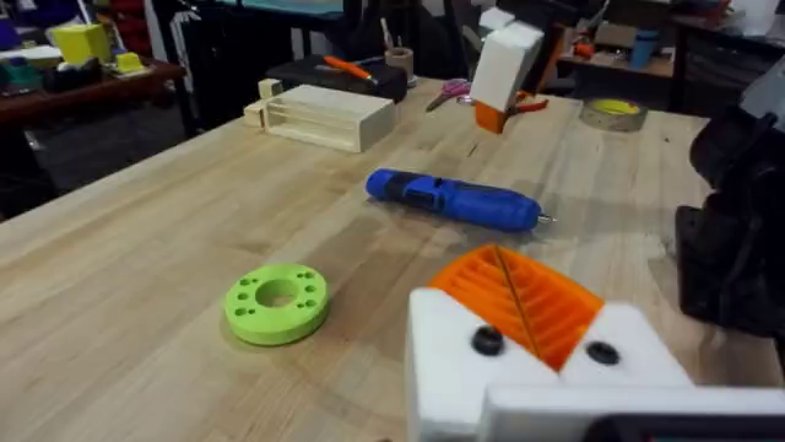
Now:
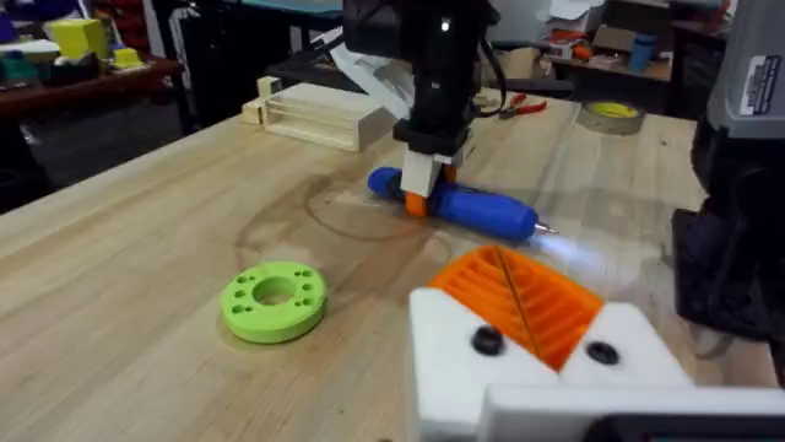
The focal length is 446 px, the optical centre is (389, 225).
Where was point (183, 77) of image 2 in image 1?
[185, 81]
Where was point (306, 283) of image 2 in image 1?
[308, 284]
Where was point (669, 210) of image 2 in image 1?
[672, 207]
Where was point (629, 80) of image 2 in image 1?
[632, 76]
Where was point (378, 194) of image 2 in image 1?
[377, 196]
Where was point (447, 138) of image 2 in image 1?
moved
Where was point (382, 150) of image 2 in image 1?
[383, 151]
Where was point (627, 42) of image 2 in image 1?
[628, 38]
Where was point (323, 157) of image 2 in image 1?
[324, 159]
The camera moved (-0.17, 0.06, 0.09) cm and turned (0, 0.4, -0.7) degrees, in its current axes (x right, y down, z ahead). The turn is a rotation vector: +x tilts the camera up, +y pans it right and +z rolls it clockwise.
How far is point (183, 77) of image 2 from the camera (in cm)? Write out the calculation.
Match in image 1: (185, 81)
Lens distortion: small
Corrected for the turn = (185, 81) rotated by (0, -0.4, 0.7) degrees = (183, 78)
Disparity in y = 78 - 77 = 1 px, too small to triangulate
Estimated depth ≈ 267.6 cm
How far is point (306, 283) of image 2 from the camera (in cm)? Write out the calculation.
Match in image 1: (308, 284)
Lens distortion: small
Corrected for the turn = (308, 284) rotated by (0, -0.4, 0.7) degrees = (304, 283)
Disparity in x = 304 - 306 = -2 px, too small to triangulate
Estimated depth ≈ 39.8 cm
